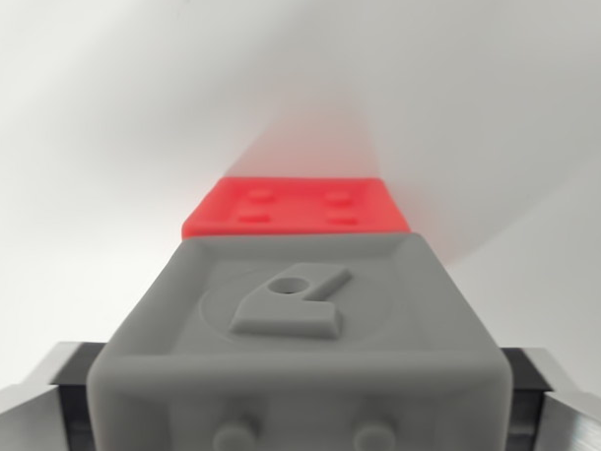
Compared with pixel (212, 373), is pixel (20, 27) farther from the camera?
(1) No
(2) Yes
2
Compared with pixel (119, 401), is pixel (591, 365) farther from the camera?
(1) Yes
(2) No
1
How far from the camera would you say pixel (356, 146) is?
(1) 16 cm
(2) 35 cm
1
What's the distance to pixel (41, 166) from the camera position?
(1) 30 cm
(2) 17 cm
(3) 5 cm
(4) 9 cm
2
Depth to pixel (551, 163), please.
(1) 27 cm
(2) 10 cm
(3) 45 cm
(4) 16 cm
4
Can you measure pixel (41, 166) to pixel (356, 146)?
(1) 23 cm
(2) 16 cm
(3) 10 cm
3
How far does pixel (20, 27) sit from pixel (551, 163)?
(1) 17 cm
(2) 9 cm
1
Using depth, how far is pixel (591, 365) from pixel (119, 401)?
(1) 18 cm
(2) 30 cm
1
